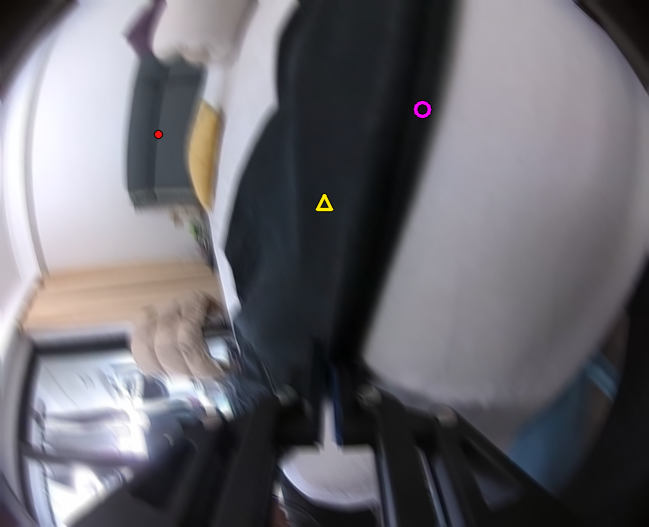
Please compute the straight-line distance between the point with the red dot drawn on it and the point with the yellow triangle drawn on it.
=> Roughly 195.0 centimetres
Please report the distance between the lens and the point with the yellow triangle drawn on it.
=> Roughly 13.1 centimetres
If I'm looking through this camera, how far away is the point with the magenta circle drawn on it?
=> Roughly 7.6 centimetres
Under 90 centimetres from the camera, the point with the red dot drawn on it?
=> No
